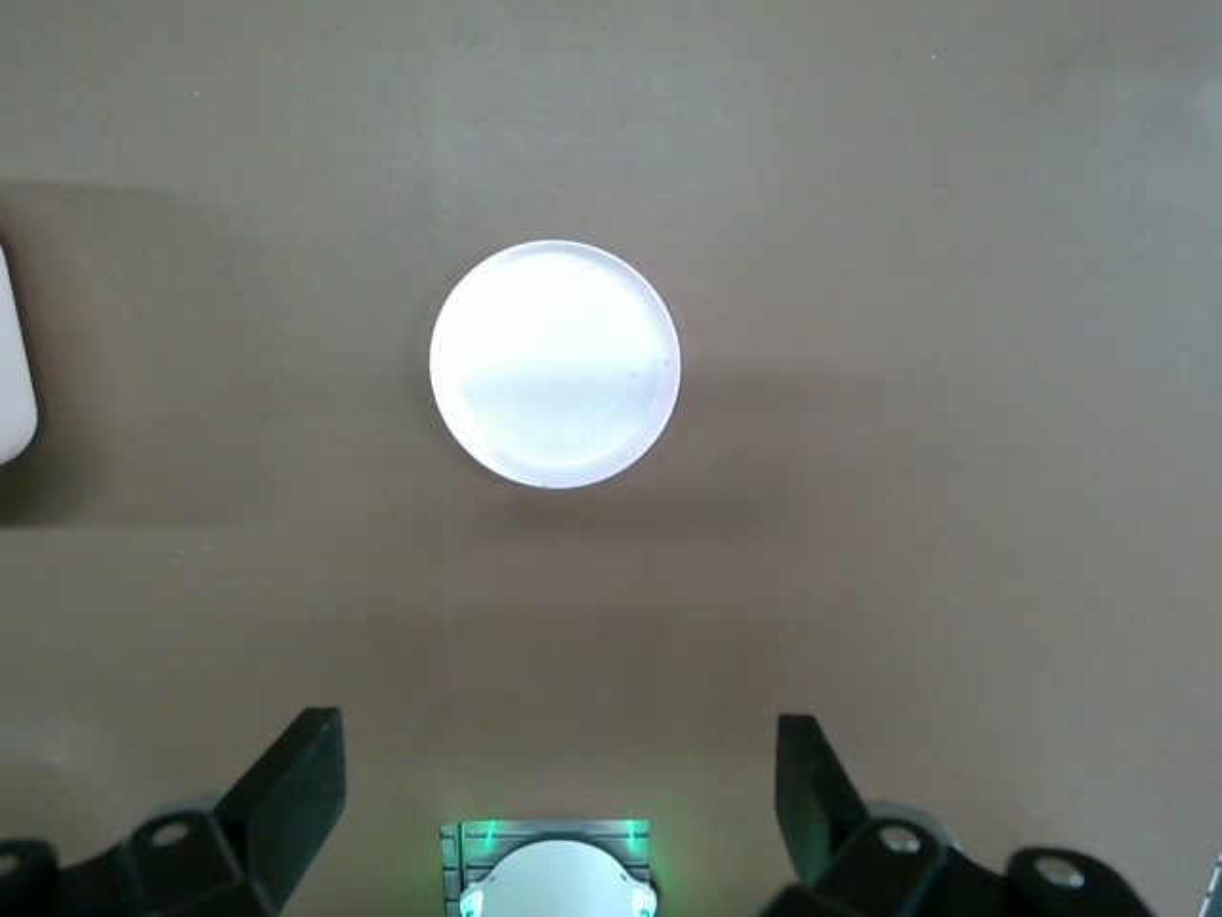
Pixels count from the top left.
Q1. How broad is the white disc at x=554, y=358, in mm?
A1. 184 millimetres, roughly.

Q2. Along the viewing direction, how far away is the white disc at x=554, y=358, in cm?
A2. Maybe 56.0 centimetres.

